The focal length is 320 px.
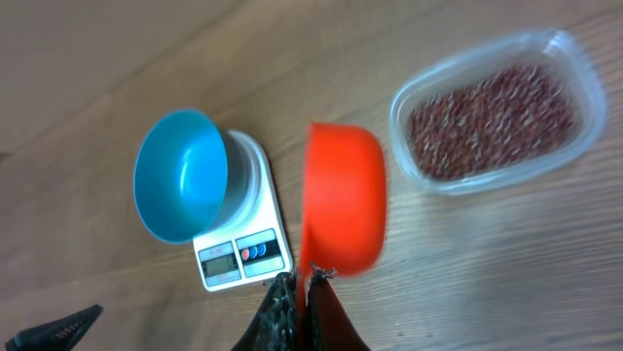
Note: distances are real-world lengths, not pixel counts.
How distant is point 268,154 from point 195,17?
0.280 meters

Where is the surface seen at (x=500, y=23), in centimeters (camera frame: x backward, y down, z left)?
(-33.8, -16.2, -20.7)

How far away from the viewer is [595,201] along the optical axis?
11.28 inches

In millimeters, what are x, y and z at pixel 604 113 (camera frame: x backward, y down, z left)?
(-233, -45, -219)

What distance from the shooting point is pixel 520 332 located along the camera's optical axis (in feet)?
0.986

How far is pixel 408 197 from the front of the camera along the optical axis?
362 mm

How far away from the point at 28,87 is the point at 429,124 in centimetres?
73.5

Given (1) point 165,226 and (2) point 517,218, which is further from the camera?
(1) point 165,226

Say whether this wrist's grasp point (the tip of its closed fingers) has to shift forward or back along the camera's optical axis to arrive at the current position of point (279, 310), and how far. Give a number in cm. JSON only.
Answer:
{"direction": "back", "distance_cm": 2.6}

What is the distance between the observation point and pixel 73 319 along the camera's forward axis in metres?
0.380

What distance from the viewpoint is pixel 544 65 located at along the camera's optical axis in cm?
28.1

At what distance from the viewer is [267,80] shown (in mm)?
472

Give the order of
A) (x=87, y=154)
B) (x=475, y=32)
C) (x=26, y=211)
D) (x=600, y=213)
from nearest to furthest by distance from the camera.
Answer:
(x=600, y=213)
(x=475, y=32)
(x=87, y=154)
(x=26, y=211)

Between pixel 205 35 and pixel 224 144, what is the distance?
28.9cm

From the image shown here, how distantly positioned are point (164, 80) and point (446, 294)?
56.9 cm

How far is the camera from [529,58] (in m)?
0.284

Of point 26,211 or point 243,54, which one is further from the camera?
point 26,211

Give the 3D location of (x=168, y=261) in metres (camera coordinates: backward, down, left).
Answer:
(-0.524, 0.146, 0.233)

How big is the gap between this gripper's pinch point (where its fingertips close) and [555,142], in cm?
27.7

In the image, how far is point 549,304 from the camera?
293 millimetres

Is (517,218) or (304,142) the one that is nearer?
(517,218)

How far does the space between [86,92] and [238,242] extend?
507 millimetres

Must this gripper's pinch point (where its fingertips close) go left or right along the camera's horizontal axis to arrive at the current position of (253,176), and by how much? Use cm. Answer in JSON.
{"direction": "left", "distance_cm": 7.2}

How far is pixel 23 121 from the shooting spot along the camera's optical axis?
2.332 ft

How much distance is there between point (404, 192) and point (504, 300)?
0.472 feet

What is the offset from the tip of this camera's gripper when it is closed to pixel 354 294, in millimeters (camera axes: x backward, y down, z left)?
(-282, 110, -55)

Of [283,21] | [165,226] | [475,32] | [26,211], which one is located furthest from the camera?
[26,211]
